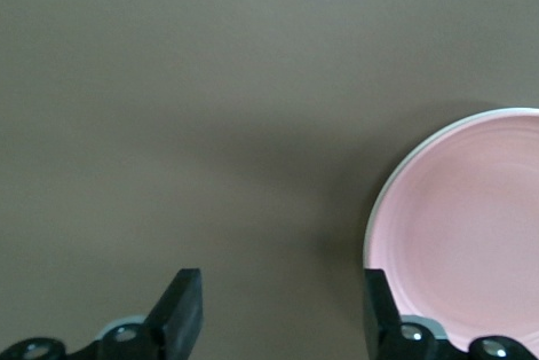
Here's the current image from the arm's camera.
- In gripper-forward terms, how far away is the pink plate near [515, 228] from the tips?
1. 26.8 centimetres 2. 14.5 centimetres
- 2. 14.5 centimetres
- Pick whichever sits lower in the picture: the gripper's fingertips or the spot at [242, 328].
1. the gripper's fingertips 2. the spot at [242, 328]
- 2. the spot at [242, 328]
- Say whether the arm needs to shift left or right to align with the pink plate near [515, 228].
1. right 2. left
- 1. right
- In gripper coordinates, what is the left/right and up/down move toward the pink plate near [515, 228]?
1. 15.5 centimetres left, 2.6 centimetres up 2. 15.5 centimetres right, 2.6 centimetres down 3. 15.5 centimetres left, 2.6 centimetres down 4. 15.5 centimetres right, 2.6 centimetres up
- 2. 15.5 centimetres right, 2.6 centimetres down
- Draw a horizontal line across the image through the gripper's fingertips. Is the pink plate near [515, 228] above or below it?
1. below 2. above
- 2. above
